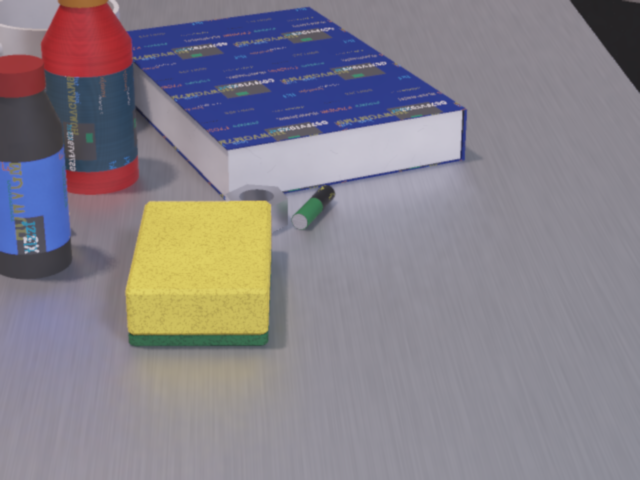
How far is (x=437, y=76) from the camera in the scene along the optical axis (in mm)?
1085

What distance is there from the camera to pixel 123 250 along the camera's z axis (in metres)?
0.82

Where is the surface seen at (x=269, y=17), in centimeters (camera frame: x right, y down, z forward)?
(-3.8, -16.6, 109.6)

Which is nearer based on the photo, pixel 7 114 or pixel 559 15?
pixel 7 114

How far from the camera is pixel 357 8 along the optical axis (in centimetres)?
123.7

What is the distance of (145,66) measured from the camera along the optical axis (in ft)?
3.27

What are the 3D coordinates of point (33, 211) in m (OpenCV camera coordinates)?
(-0.151, -0.015, 0.776)

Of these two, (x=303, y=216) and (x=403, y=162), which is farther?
(x=403, y=162)

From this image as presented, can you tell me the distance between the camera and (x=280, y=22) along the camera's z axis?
108.5 centimetres

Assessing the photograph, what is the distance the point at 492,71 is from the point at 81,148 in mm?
355

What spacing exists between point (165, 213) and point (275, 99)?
0.569ft

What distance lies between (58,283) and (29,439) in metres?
0.15

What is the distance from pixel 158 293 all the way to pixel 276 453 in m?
0.11

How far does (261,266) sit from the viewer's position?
73.7cm

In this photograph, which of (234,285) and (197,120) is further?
(197,120)

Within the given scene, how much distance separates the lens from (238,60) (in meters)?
1.01

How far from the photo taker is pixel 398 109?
0.92m
